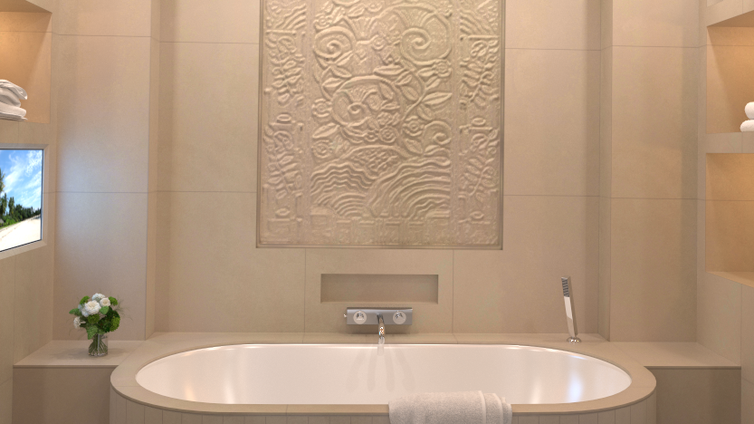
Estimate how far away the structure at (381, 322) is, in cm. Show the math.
Opposite edges: (346, 322), (411, 323)
True size: about 27.2 cm
Size in the image = sqrt((411 - 346)^2 + (323 - 322)^2) = 65 px
Focal length: about 800 px
Depth = focal length * true size / size in the image = 800 * 27.2 / 65 = 334.8 cm
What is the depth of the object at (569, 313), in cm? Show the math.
Opposite edges: (567, 276), (574, 342)
True size: about 27.7 cm
Size in the image = sqrt((574 - 567)^2 + (342 - 276)^2) = 66 px
Depth = focal length * true size / size in the image = 800 * 27.7 / 66 = 335.8 cm
